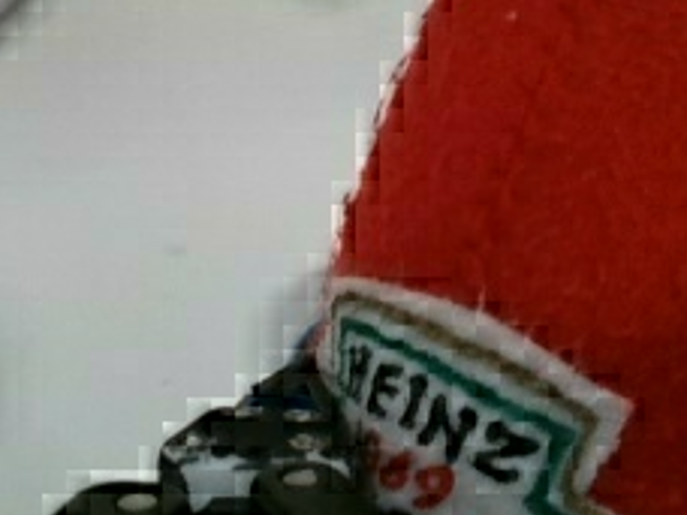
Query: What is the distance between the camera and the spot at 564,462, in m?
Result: Around 0.167 meters
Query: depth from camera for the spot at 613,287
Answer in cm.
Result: Around 16.0 centimeters
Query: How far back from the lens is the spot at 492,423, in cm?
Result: Around 16.5 centimeters
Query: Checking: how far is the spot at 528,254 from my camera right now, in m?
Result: Around 0.158 meters
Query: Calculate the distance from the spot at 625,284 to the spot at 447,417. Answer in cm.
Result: Around 3.8 centimeters
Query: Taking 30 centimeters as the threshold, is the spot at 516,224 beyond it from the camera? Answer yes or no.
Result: No
